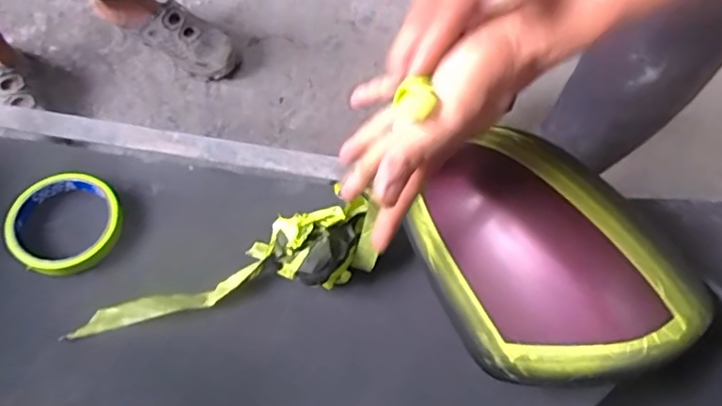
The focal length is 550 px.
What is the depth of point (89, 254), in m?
0.47
